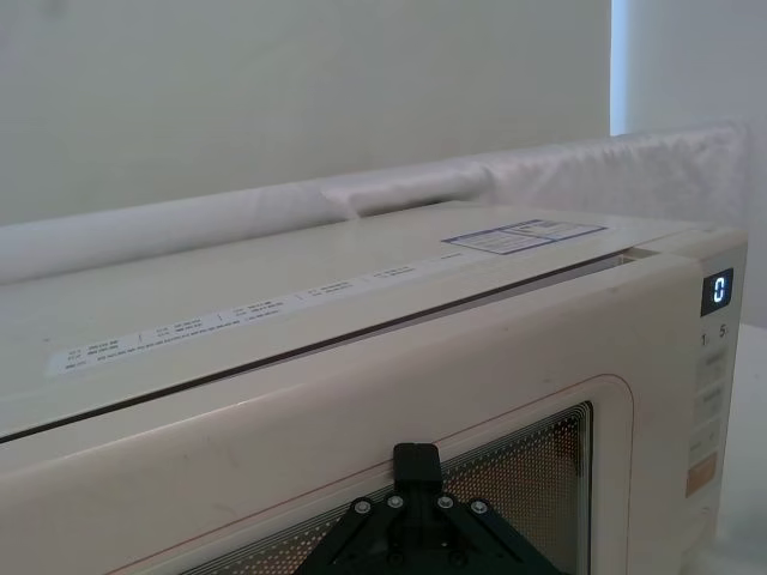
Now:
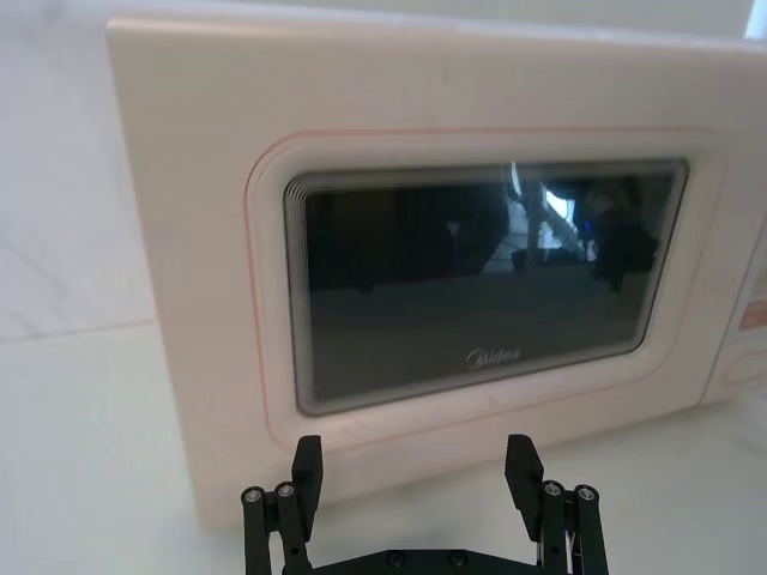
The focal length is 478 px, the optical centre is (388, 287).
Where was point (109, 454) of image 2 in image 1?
out of view
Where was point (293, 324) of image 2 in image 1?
out of view
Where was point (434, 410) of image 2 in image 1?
out of view
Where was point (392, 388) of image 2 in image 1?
out of view
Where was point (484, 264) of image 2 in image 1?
out of view
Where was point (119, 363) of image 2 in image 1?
out of view
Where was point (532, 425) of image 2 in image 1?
out of view
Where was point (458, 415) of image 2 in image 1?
out of view
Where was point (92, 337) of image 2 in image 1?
out of view
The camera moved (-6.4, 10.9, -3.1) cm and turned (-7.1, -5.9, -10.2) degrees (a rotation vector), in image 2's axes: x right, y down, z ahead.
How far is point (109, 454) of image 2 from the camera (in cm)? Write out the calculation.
Match in image 1: out of view, so can't triangulate
Depth by eye ≈ 31.7 cm
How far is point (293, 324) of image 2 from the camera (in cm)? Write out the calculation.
Match in image 1: out of view, so can't triangulate
Depth by eye ≈ 21.6 cm
